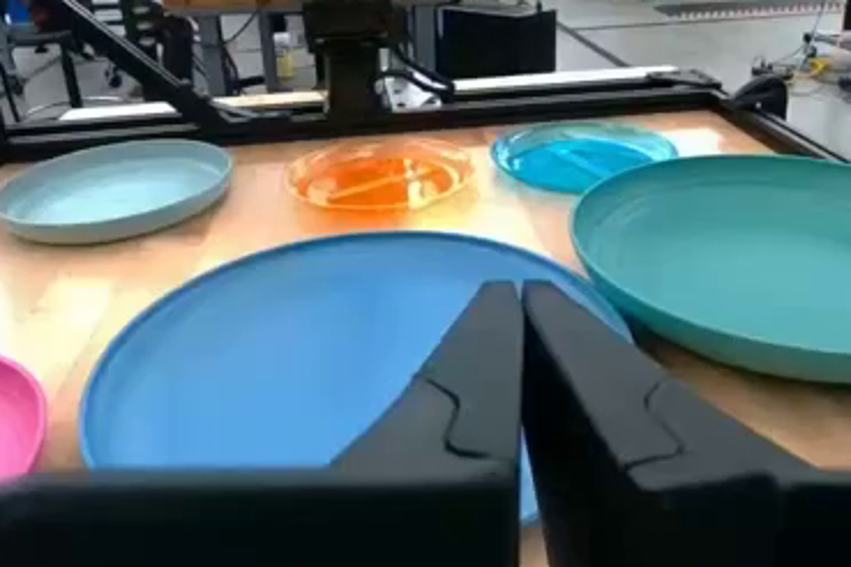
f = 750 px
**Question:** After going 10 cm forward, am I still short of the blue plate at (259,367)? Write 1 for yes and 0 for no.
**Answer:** 1

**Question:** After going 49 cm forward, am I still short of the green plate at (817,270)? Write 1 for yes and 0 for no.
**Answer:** 0

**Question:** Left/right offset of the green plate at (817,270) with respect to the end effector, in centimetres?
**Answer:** right by 21

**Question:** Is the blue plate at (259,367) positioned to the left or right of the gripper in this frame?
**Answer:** left

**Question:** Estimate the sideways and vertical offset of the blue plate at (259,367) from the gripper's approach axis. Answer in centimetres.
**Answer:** left by 10; down by 15

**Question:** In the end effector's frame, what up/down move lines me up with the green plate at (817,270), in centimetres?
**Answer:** down by 13

